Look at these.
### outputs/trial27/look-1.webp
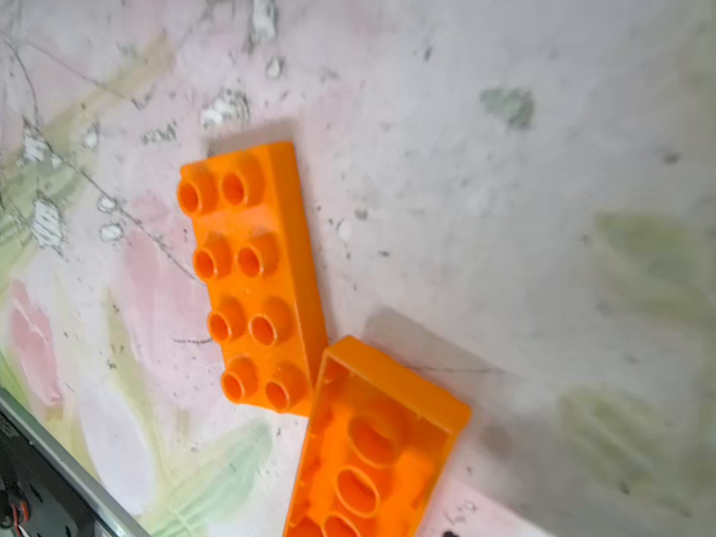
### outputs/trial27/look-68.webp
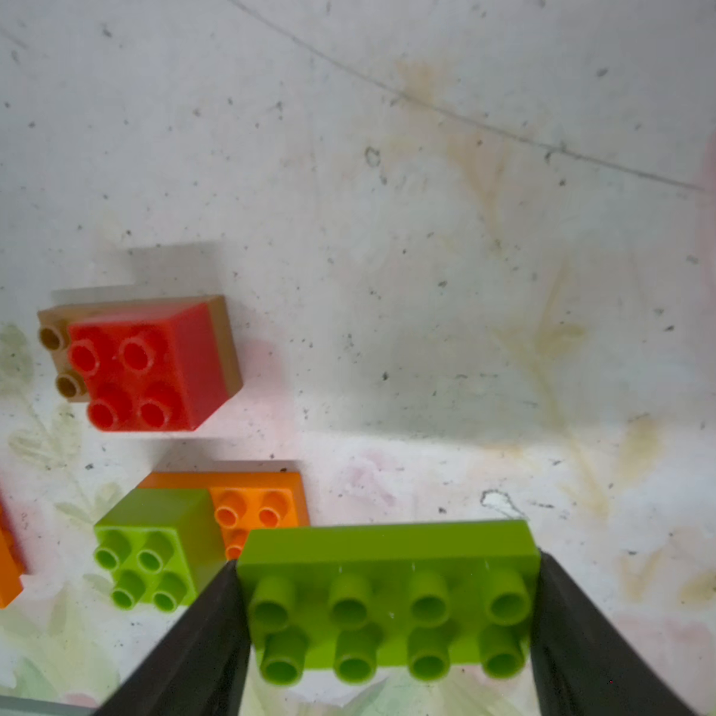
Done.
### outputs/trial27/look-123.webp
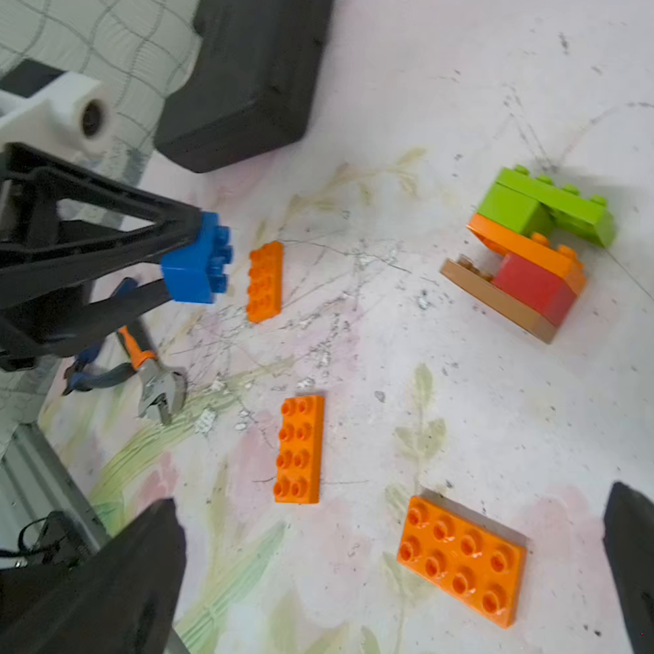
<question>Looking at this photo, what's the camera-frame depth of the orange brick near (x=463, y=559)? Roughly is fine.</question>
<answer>0.22 meters</answer>
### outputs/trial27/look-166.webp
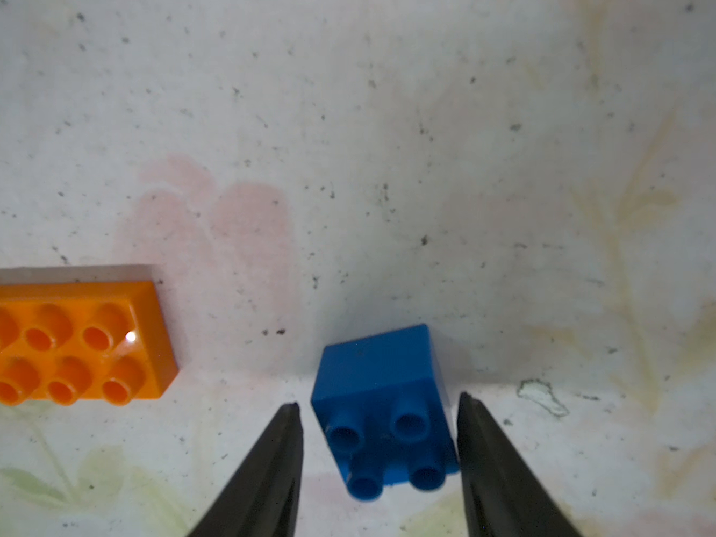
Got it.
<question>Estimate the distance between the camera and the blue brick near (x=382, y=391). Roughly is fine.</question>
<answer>0.09 meters</answer>
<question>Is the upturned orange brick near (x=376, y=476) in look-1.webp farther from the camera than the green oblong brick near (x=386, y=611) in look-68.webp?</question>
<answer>yes</answer>
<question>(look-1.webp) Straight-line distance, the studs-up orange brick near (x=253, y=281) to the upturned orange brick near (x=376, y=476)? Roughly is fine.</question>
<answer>0.05 meters</answer>
